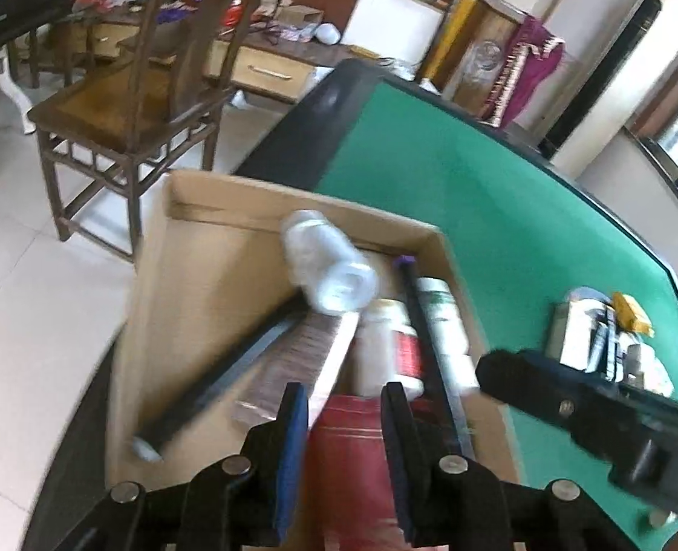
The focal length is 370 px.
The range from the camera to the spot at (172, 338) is 0.182 m.
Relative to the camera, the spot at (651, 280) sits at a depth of 0.540 m.
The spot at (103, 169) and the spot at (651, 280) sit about 1.246 m from each other.
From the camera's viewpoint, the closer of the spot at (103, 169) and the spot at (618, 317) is the spot at (618, 317).
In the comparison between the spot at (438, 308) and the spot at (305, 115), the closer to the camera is the spot at (438, 308).
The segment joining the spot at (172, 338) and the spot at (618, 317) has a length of 0.499 m.
